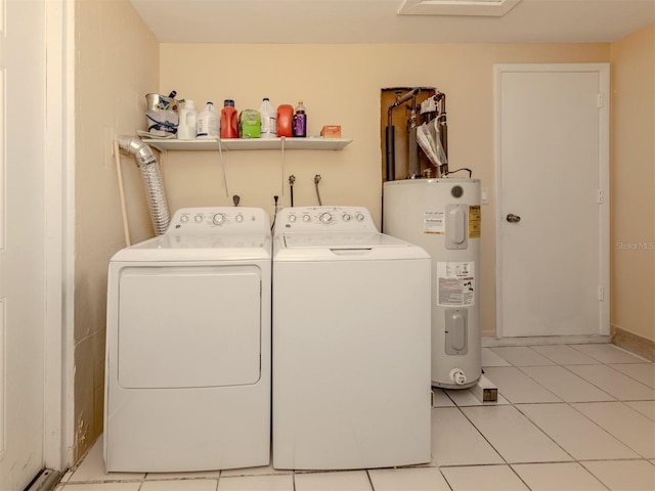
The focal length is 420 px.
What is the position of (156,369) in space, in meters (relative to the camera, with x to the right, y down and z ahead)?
(-0.65, 0.47, 1.60)

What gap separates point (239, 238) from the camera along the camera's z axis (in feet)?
6.71

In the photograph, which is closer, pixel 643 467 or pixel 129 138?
pixel 643 467

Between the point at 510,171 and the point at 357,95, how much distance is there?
1.23m

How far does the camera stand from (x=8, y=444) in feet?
4.61

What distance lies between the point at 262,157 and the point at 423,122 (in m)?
1.10

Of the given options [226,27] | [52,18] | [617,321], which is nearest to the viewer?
[52,18]

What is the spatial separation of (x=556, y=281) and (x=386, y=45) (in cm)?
211

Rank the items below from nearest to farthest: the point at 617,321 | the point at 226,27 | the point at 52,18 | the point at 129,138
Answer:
the point at 52,18 < the point at 129,138 < the point at 226,27 < the point at 617,321

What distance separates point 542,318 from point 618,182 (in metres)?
1.13

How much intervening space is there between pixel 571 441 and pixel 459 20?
2.41 m

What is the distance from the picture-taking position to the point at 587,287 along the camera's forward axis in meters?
3.14

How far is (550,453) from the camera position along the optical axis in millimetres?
1765

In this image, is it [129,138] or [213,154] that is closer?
[129,138]

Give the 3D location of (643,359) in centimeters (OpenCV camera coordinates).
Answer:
(211, 76, 283)

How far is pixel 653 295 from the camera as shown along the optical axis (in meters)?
2.82

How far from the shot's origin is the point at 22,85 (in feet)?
4.81

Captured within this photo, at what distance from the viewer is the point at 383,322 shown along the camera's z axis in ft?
5.44

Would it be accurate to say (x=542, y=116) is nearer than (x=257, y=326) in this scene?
No

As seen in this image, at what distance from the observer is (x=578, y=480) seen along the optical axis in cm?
159

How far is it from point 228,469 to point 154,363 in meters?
0.51

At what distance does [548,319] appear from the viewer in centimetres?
313

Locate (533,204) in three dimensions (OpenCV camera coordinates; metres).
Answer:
(1.50, -0.30, 3.09)
